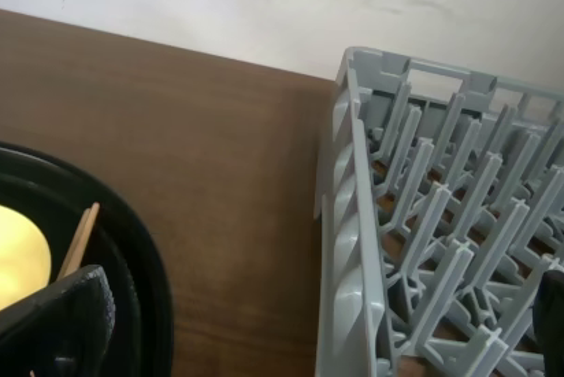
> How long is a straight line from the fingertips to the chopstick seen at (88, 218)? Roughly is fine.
0.26 m
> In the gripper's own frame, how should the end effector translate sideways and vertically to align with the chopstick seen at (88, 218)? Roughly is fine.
left: 0.16 m and down: 0.11 m
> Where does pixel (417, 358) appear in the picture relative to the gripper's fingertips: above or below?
below
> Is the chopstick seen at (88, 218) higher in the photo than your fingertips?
yes
